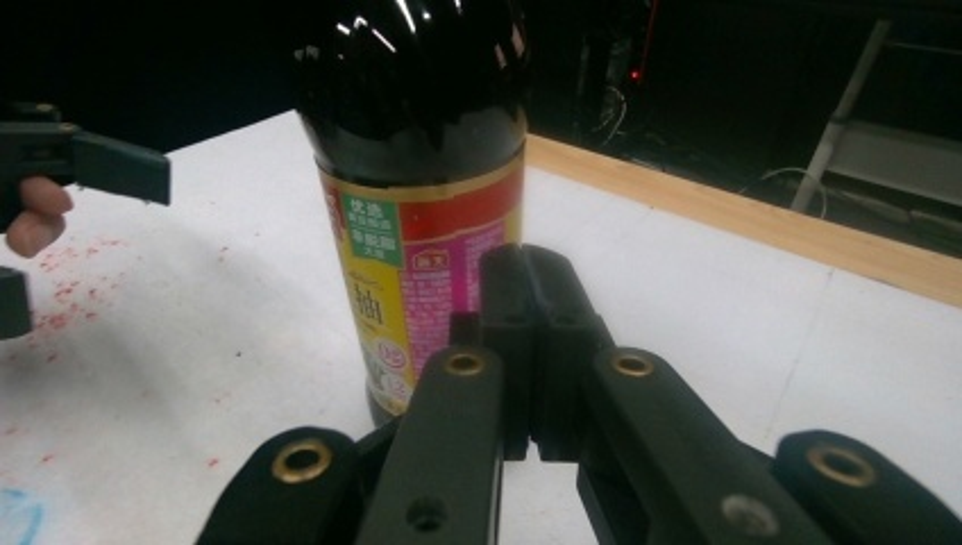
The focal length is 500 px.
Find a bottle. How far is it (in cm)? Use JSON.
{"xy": [411, 64], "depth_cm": 10.7}
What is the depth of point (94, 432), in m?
0.219
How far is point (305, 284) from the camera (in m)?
0.300
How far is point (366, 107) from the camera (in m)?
0.111
